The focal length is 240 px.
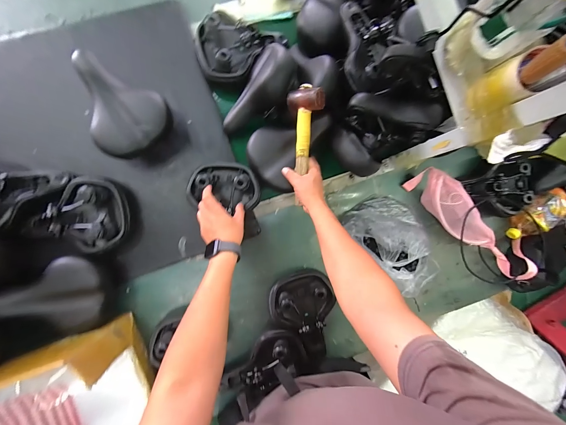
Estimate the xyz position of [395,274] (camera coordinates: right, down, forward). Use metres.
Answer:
(0.291, 0.159, 0.625)

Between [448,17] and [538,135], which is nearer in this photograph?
[538,135]

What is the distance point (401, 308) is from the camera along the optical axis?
369 millimetres

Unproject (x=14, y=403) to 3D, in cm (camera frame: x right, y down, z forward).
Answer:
(-61.0, 43.5, 55.1)

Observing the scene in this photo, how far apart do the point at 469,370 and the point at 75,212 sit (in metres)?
0.78

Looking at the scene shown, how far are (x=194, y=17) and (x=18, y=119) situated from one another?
542 millimetres

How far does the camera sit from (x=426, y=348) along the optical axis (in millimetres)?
277

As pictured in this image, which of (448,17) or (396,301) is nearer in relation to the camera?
(396,301)

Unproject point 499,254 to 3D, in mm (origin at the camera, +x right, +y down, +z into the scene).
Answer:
(649, 125, 725)

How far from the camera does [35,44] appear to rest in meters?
0.63

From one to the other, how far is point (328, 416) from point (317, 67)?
2.223ft

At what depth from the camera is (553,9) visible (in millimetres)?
340

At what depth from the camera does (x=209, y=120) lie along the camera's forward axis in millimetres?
680

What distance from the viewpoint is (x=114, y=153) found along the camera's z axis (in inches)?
21.91

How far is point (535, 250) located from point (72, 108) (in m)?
1.42

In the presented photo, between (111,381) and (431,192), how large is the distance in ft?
3.16

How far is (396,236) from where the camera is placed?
64.7 centimetres

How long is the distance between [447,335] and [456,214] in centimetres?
55.4

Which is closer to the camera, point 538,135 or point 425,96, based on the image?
point 538,135

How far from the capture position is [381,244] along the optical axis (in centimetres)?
62.6

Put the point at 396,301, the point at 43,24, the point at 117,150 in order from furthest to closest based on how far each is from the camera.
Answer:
the point at 43,24 > the point at 117,150 > the point at 396,301

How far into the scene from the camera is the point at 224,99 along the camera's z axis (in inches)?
27.93

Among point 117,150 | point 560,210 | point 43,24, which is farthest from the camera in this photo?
point 560,210
